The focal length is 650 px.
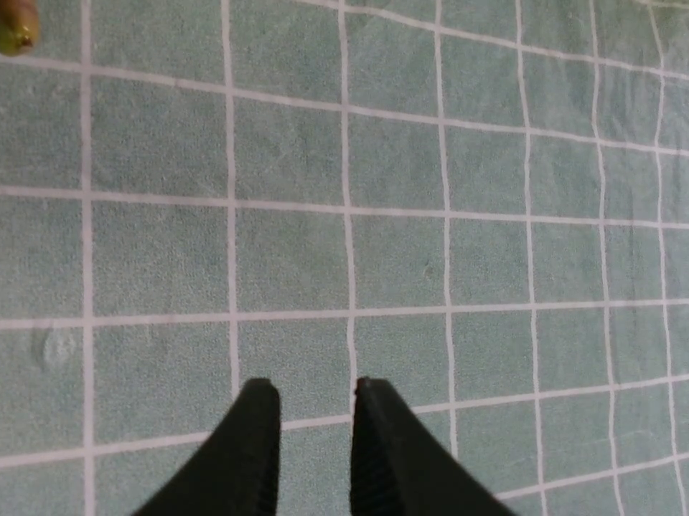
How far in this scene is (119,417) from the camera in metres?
0.195

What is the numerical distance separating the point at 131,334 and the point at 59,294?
0.081ft

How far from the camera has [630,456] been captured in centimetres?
31.8

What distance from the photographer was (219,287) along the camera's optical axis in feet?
0.708

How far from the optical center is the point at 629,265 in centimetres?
32.9

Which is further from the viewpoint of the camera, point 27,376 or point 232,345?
point 232,345

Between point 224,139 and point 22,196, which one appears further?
point 224,139

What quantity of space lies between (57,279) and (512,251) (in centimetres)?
18.7

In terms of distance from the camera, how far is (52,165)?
0.191 m

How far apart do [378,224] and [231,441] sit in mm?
169

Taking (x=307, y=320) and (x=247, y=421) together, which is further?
(x=307, y=320)

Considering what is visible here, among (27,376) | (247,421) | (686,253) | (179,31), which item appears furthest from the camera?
(686,253)

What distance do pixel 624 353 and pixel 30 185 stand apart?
273 millimetres

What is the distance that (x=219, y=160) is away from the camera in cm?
21.9

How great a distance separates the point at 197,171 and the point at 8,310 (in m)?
0.073

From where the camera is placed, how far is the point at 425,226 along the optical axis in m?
0.264

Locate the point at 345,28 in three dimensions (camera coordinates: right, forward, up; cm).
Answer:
(0.0, 25.1, 8.8)

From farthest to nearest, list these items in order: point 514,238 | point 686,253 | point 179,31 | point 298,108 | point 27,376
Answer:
point 686,253
point 514,238
point 298,108
point 179,31
point 27,376

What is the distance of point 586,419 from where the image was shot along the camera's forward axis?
30.4cm

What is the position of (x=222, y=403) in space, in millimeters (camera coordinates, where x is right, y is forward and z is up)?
(-40, 213, -48)

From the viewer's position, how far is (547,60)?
1.013ft

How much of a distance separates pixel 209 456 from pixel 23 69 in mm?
153

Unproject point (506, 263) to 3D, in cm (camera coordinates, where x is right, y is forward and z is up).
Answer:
(7.0, 28.6, -0.2)
